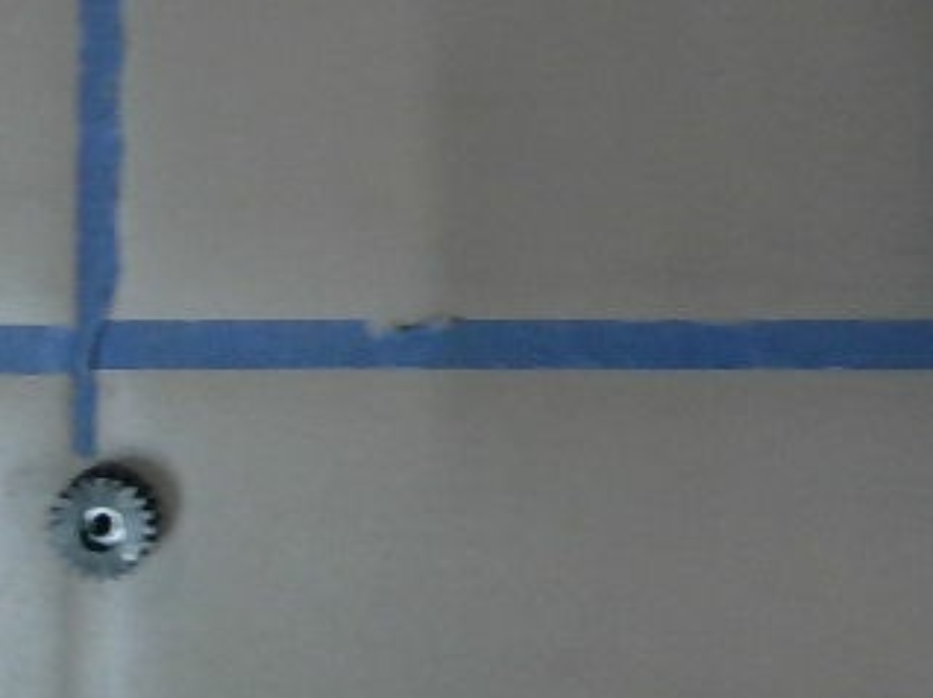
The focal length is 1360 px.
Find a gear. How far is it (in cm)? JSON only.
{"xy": [104, 520], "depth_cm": 27.8}
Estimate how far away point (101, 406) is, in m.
0.28
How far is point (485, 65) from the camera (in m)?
0.27
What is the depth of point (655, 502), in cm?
27.5
